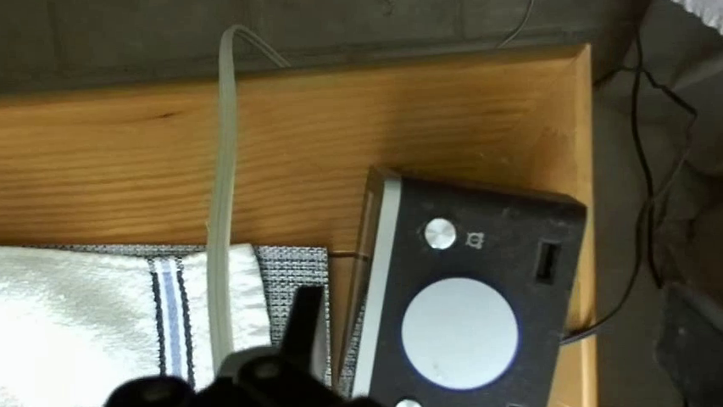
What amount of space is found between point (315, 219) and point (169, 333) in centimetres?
9.2

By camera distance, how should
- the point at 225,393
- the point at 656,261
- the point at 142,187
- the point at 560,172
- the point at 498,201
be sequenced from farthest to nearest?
1. the point at 656,261
2. the point at 142,187
3. the point at 560,172
4. the point at 498,201
5. the point at 225,393

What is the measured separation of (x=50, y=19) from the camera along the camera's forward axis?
1011mm

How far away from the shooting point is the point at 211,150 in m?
0.291

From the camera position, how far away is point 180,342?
301mm

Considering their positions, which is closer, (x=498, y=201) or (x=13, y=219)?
(x=498, y=201)

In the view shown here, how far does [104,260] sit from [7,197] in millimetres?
60

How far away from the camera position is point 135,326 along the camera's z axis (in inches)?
11.89

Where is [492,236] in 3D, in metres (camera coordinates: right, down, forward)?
(0.044, 0.011, 0.209)

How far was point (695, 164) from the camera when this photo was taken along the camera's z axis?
771 mm

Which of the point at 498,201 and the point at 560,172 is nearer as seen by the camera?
the point at 498,201

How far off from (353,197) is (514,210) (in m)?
0.092

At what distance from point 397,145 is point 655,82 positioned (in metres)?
0.601

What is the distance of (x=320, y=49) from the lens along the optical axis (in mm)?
949

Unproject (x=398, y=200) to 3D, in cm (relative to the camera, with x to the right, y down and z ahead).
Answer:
(1.3, -0.1, 21.0)

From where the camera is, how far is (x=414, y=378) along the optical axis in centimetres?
21.7

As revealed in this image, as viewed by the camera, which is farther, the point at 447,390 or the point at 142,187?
the point at 142,187

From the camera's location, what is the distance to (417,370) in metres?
0.215

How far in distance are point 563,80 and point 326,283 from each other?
0.447 feet

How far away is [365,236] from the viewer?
24.4cm

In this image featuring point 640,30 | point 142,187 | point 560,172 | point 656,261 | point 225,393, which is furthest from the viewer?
point 656,261

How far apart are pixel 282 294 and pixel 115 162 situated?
10.1cm

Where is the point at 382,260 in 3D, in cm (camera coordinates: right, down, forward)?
(0.7, 2.0, 21.3)
